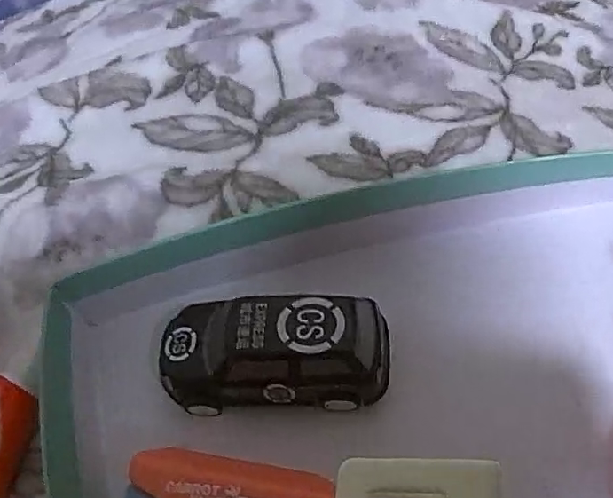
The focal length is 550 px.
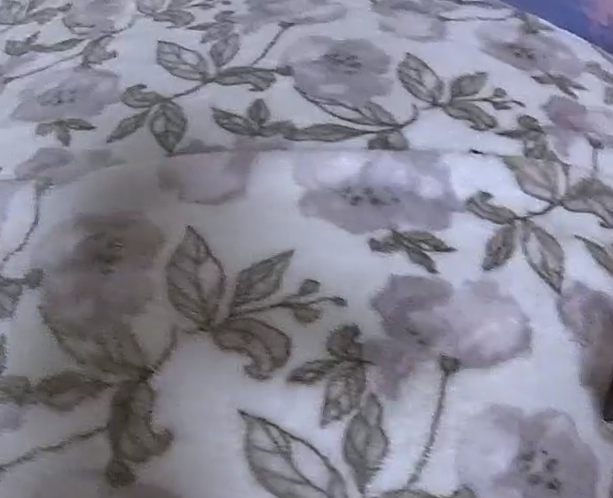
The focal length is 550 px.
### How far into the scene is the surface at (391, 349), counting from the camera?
218 mm

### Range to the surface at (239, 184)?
258 mm

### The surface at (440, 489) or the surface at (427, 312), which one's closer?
the surface at (440, 489)

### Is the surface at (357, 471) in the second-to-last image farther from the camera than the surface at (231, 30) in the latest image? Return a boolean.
false

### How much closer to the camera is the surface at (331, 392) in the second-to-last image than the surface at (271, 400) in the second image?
50 mm

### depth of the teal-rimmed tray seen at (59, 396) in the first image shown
156 mm

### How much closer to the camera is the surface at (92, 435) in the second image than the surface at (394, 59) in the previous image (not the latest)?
70 mm

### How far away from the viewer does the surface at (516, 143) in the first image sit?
229 mm

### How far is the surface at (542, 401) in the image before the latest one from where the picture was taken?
161 mm

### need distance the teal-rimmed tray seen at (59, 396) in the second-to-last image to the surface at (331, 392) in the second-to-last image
86 mm

